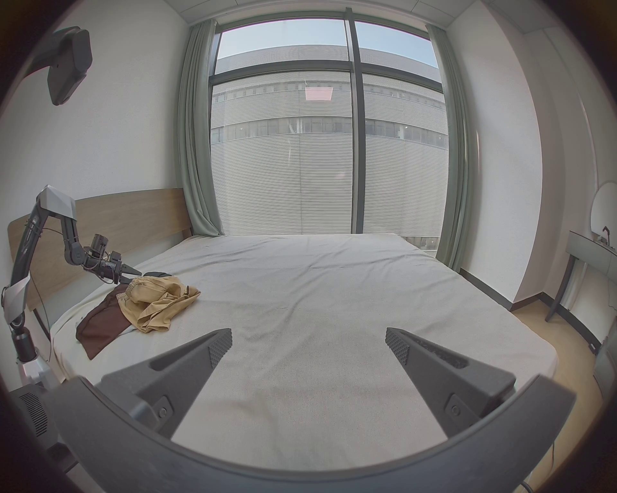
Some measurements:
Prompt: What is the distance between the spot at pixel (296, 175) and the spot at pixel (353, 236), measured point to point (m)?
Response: 0.76

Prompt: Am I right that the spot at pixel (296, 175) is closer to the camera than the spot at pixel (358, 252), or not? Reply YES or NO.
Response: NO

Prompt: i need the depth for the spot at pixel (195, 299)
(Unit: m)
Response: 0.55

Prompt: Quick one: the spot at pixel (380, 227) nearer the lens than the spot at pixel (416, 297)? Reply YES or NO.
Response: NO

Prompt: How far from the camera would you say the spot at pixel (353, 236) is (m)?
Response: 1.36

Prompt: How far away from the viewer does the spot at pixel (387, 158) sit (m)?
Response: 1.30

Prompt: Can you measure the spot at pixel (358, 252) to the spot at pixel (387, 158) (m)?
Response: 0.96

